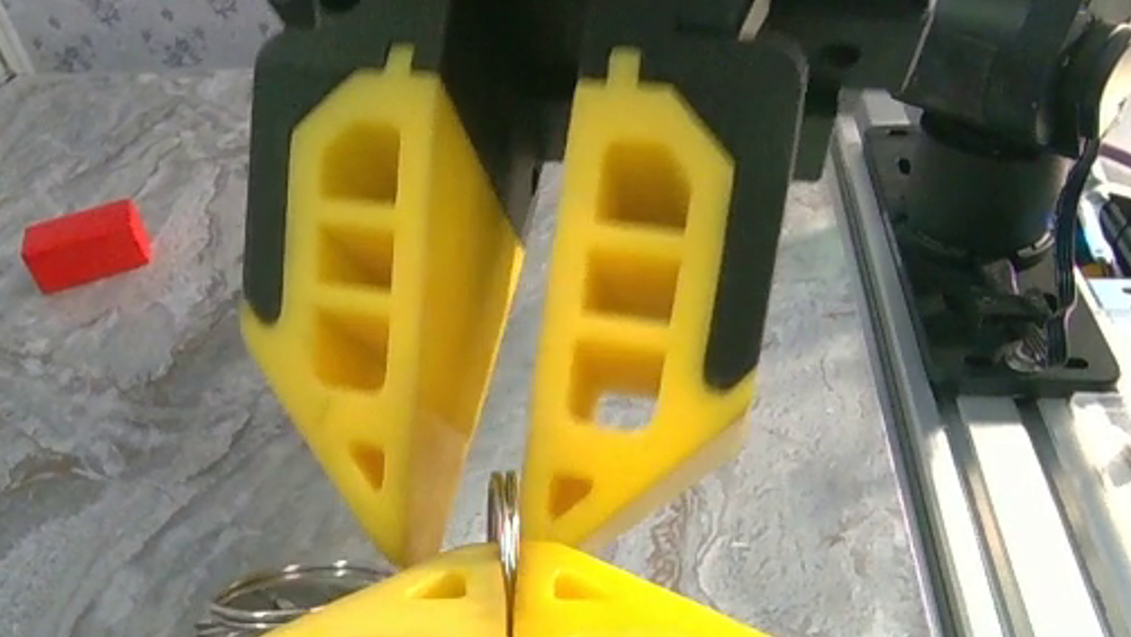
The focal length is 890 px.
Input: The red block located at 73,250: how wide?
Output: 3.7 centimetres
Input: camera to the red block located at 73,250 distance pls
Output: 48.1 centimetres
